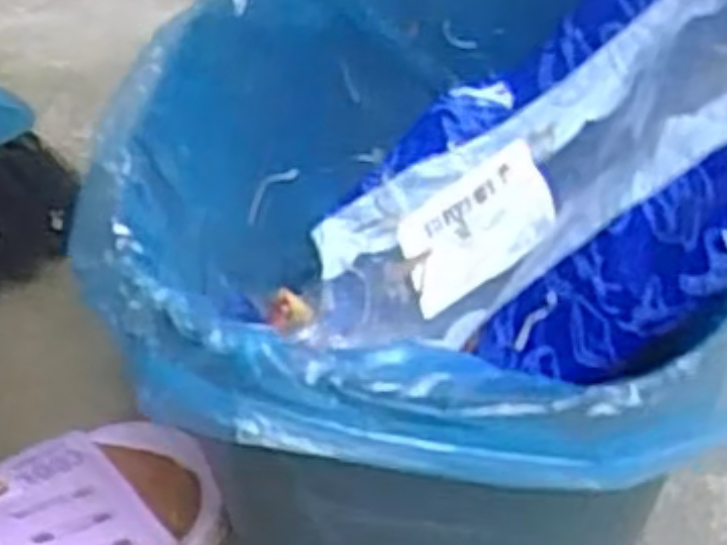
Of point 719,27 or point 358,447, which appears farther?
point 719,27

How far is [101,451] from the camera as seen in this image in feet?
2.233

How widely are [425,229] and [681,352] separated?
0.170 m

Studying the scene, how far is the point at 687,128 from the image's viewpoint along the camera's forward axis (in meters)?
0.439

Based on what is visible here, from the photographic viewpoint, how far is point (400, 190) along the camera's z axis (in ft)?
1.862

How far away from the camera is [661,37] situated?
49.9 cm

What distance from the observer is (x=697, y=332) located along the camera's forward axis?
0.416 meters

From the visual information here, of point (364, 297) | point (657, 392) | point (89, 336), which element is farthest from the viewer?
point (89, 336)

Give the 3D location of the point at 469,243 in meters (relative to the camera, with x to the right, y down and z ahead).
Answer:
(0.044, -0.012, 0.542)

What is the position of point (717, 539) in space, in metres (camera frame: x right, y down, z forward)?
(0.184, 0.140, 0.690)

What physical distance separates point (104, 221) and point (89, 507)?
24.6 centimetres

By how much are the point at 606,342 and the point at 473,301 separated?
92mm

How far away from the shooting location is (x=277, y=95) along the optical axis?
0.584m

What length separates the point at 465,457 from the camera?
411 millimetres

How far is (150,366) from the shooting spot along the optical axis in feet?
1.439

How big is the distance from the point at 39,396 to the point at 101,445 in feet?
0.220

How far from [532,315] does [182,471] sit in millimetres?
301

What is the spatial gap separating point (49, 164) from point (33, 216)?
0.115ft

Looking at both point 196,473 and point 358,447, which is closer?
point 358,447

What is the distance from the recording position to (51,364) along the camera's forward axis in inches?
29.64

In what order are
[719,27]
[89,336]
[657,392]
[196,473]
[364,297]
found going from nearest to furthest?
[657,392], [719,27], [364,297], [196,473], [89,336]

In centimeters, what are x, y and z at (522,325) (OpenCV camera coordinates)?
(5.7, 1.9, 46.6)
